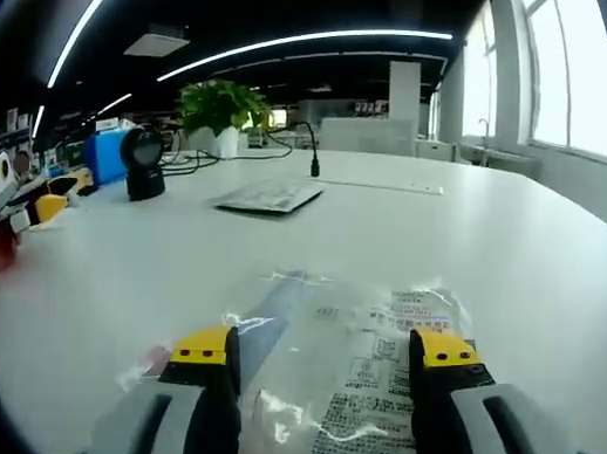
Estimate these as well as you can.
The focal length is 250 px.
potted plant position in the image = (x=220, y=111)
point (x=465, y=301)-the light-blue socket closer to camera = no light-blue socket visible
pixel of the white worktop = (x=531, y=265)
